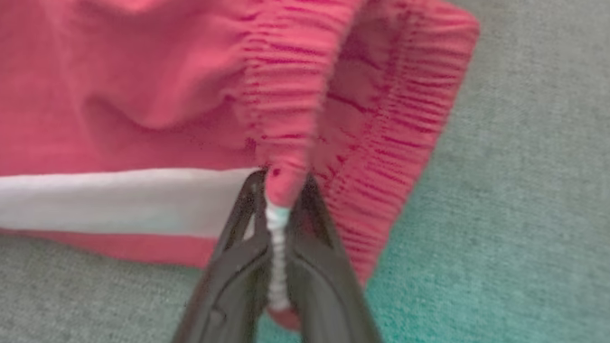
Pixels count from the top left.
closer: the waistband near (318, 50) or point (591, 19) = waistband near (318, 50)
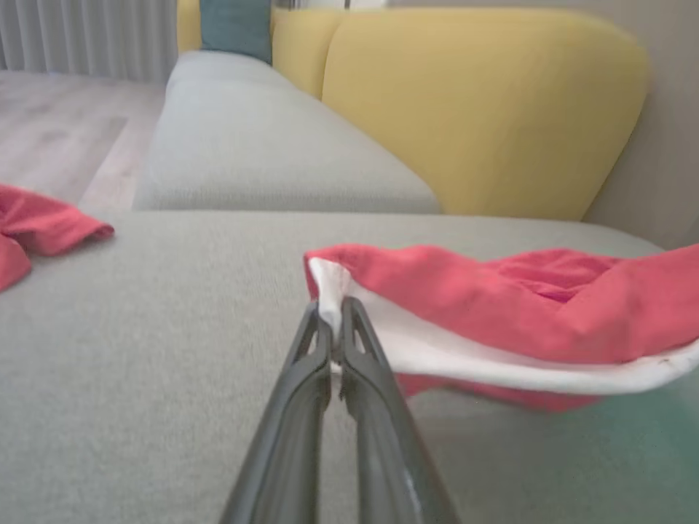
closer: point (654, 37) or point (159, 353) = point (159, 353)
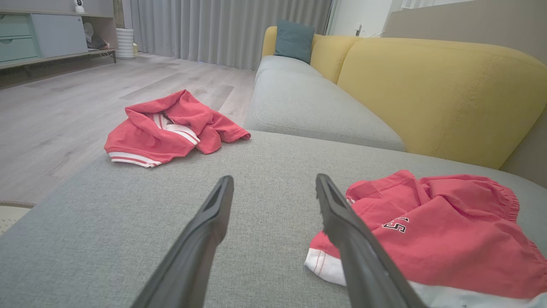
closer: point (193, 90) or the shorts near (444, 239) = shorts near (444, 239)
